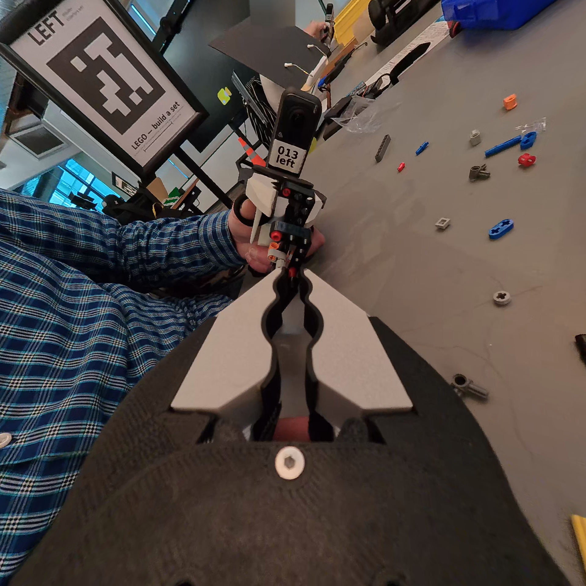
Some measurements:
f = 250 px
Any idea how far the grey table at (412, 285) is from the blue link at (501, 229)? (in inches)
2.6 inches

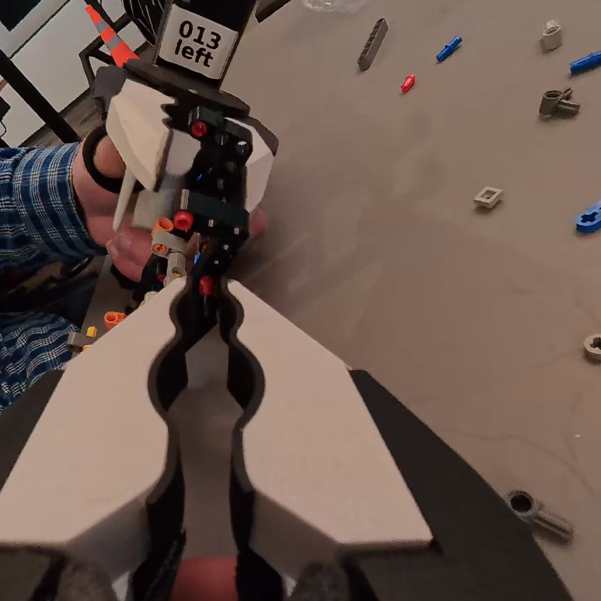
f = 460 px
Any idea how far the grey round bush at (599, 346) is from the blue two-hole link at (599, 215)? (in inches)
2.1 inches

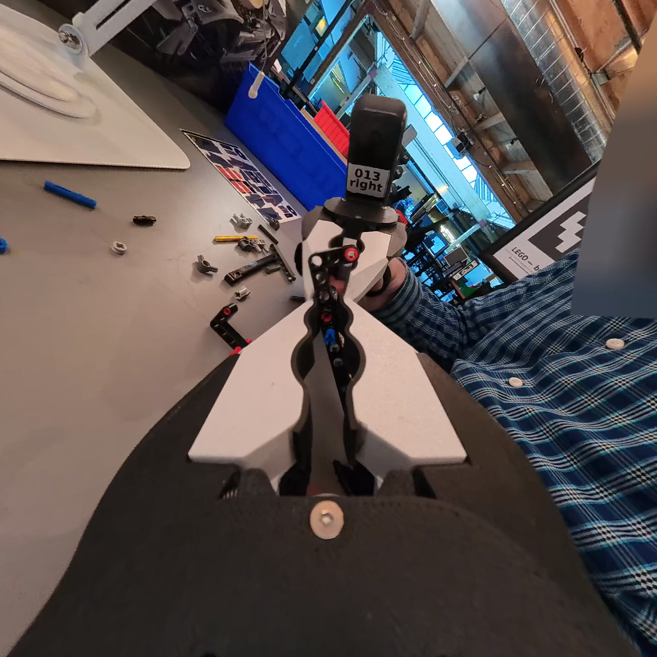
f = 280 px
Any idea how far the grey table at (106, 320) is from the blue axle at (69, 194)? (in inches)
3.6 inches

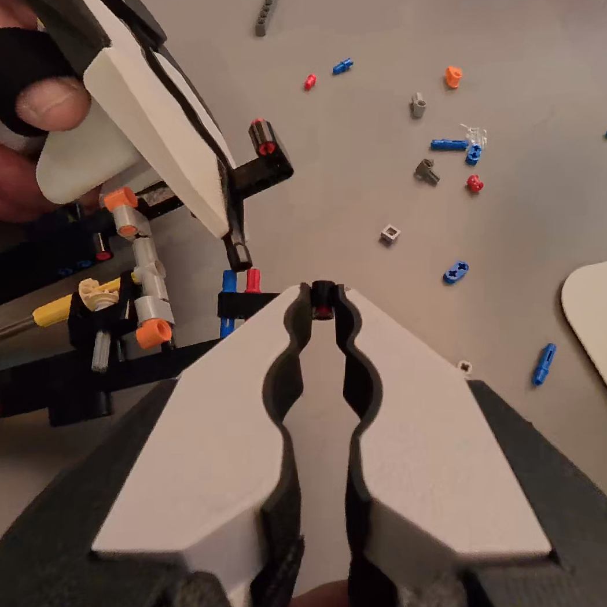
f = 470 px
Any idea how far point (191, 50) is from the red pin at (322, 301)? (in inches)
10.5 inches

